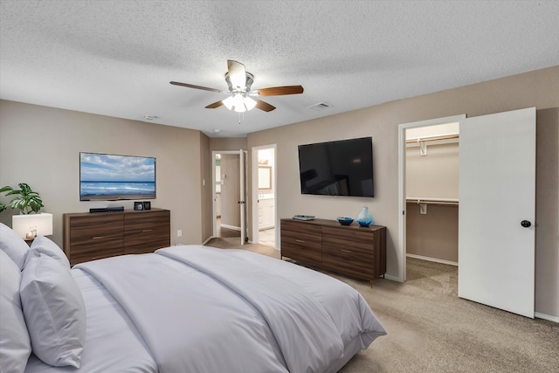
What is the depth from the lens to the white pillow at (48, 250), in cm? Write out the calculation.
Edge pixels: (24, 263), (69, 263)
Actual size across the view ≈ 30.0 cm
Size in the image = 69 − 24 = 45 px
Focal length ≈ 270 px
Distance from the camera = focal length × actual size / size in the image = 270 × 30.0 / 45 = 180.0 cm
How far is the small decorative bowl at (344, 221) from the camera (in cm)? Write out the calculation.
Edge pixels: (336, 219), (353, 220)
Actual size across the view ≈ 23.9 cm
Size in the image = √((353 − 336)² + (220 − 219)²) = 17 px
Distance from the camera = focal length × actual size / size in the image = 270 × 23.9 / 17 = 379.6 cm
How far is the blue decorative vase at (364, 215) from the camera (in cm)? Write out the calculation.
Edge pixels: (364, 206), (364, 226)
Actual size across the view ≈ 27.8 cm
Size in the image = 226 − 206 = 20 px
Distance from the camera = focal length × actual size / size in the image = 270 × 27.8 / 20 = 375.3 cm
